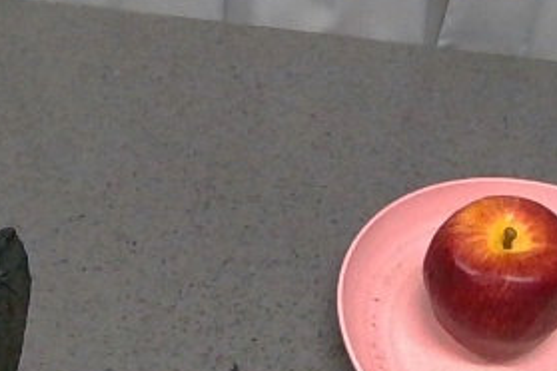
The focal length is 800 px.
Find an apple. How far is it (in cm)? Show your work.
Pixel: (500, 268)
Opposite edges: (447, 218), (556, 327)
Span in pixels = √((556 − 447)² + (327 − 218)²) = 154 px
Real span ≈ 7.6 cm
Distance from the camera = focal length × real span ÷ span in pixels = 800 × 7.6 ÷ 154 = 39.5 cm
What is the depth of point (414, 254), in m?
0.484
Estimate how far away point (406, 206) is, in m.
0.500
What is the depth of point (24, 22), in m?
0.746
